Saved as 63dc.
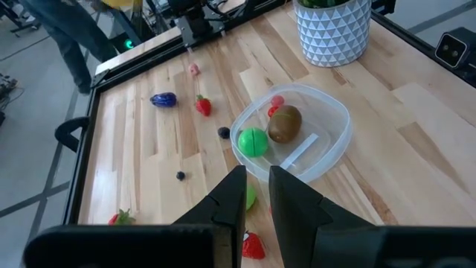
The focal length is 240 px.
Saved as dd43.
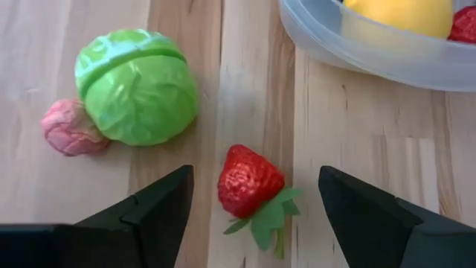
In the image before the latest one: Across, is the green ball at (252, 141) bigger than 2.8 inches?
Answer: Nope
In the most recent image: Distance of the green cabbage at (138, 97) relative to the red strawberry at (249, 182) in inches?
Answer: The distance of the red strawberry at (249, 182) from the green cabbage at (138, 97) is about 2.1 inches.
